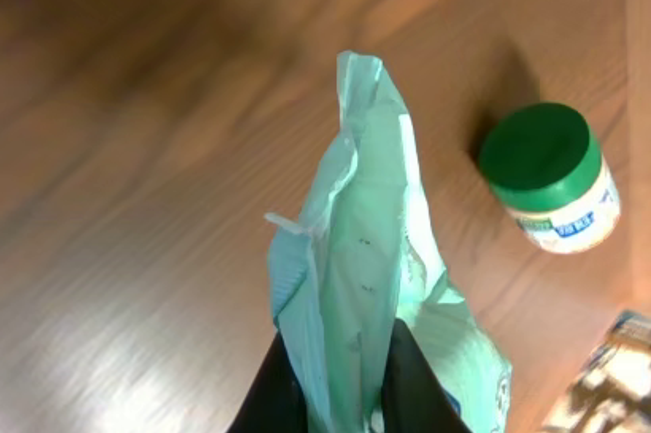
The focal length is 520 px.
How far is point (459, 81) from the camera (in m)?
0.308
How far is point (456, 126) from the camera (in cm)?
31.5
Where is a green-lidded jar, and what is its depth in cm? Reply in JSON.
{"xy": [543, 165], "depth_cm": 29.7}
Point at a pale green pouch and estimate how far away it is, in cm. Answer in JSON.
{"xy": [359, 276], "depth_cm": 8.6}
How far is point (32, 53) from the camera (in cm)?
16.6
